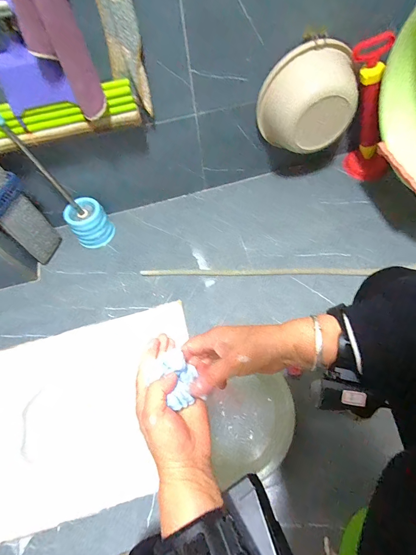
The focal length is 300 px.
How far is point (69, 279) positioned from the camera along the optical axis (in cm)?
95.2

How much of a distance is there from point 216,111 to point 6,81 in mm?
486

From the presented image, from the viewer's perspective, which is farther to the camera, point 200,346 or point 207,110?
point 207,110

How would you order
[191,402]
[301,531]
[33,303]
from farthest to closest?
[33,303] → [301,531] → [191,402]

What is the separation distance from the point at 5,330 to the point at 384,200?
126.6 centimetres

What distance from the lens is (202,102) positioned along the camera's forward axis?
0.816 m

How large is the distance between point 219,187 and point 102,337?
620 millimetres

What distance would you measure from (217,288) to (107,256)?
14.85 inches

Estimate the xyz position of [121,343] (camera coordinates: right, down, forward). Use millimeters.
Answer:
(-244, 189, 867)

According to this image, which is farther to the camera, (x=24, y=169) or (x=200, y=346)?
(x=24, y=169)

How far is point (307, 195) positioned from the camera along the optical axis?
1008mm

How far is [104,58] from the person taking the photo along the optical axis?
673 mm

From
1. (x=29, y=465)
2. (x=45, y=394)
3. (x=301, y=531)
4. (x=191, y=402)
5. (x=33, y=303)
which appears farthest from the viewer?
(x=33, y=303)

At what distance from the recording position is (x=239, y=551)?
242 mm

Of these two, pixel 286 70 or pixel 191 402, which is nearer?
pixel 191 402

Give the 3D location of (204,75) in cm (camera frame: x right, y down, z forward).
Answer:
(-0.8, -50.6, 75.7)

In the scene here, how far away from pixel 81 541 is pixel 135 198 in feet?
2.980

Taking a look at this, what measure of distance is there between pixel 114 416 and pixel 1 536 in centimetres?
30.2

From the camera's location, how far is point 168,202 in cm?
106.2

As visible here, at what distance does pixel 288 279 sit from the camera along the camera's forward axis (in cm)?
87.4

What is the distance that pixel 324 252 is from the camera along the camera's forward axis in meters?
0.907

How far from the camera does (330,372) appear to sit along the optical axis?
318 millimetres

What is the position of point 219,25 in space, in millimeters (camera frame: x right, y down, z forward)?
(27, -559, 669)
